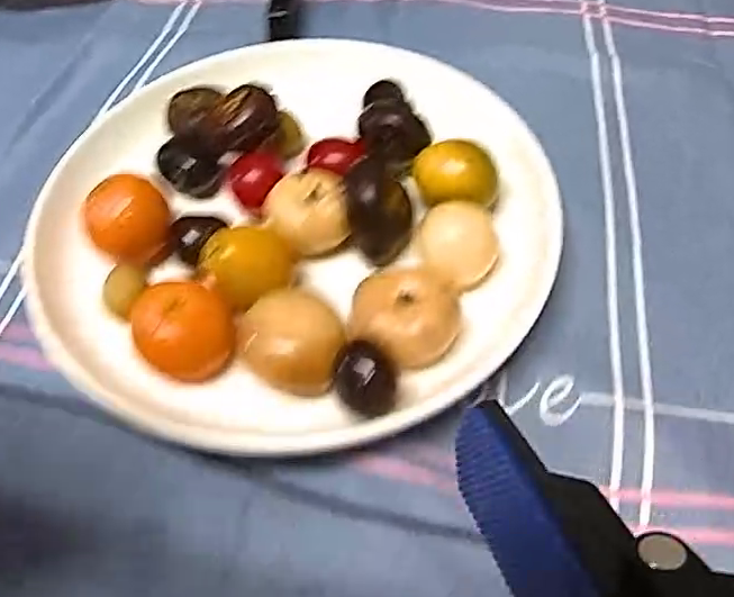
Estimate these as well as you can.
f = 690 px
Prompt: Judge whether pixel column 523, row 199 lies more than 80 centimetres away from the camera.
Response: no

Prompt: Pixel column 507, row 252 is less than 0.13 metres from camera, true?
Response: no

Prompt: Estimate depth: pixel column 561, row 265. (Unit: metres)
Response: about 0.323 metres

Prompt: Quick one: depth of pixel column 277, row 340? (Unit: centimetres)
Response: about 27.2 centimetres

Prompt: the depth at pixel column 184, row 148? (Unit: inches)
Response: about 13.7 inches

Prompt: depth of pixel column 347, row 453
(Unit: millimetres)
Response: about 276 millimetres

